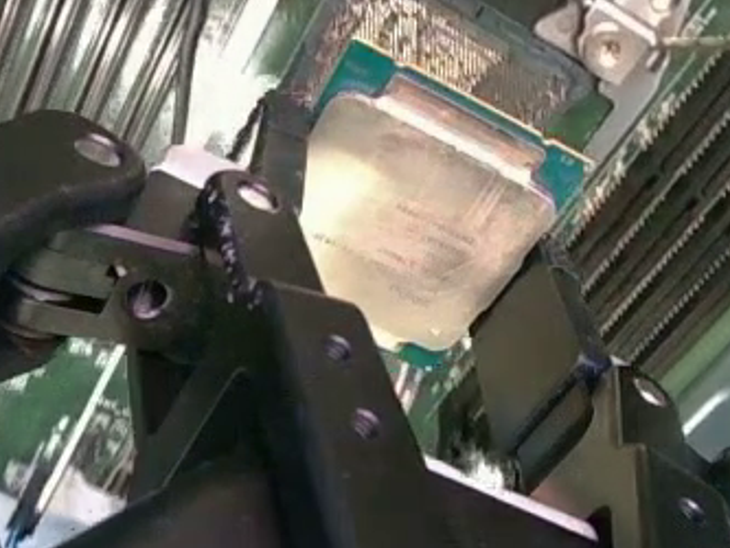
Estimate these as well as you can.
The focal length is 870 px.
Point [525, 18] or point [496, 117], farther from camera? Answer in JSON. Answer: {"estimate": "point [525, 18]"}
Point [115, 450] is further than point [174, 84] by how much? I need it in centimetres. Answer in JSON. Answer: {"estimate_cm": 5.1}
Which is at less depth: the silver-topped square cpu at [424, 209] or point [215, 529]? Answer in JSON. Answer: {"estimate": "point [215, 529]"}
How far does point [255, 527] lie from the point of view of this shot? I need it in centimetres. Answer in JSON. Answer: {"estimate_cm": 7.1}
Does point [435, 88] sit beyond the 6 cm mark from the camera? Answer in JSON. Answer: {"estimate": true}
